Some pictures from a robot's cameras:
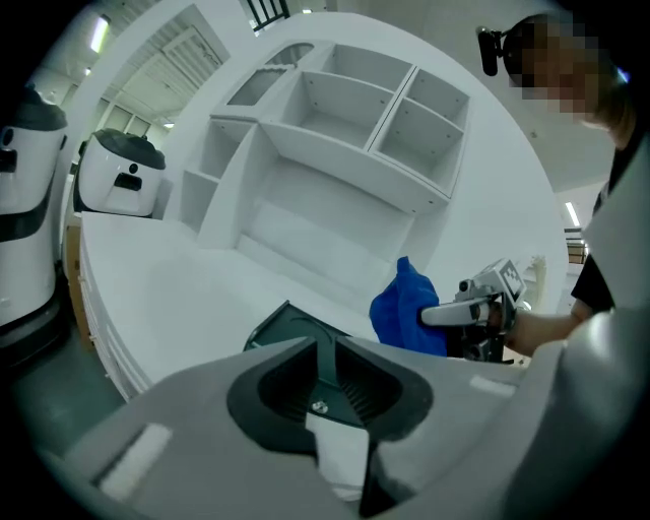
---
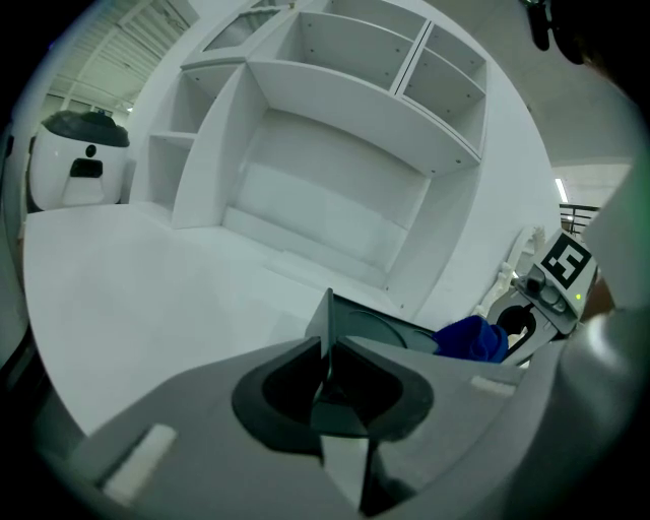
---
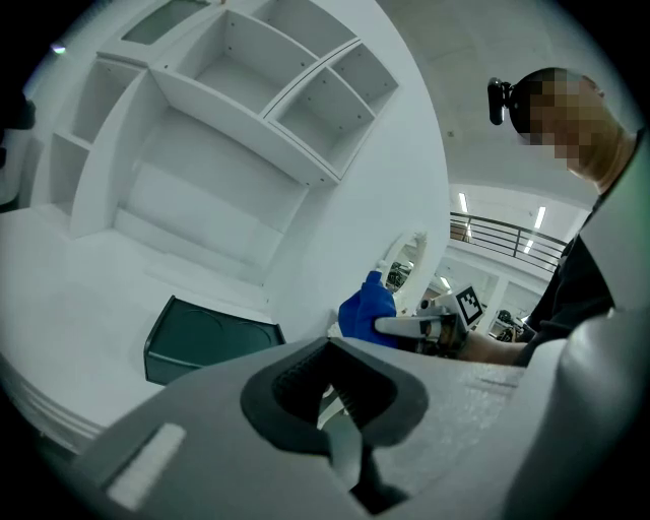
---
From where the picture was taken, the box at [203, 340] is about 196 mm away.
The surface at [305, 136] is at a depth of 546 mm.
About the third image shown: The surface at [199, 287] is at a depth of 391 mm.
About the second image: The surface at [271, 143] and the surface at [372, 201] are 440 mm apart.
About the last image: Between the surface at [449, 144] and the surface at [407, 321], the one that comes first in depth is the surface at [407, 321].
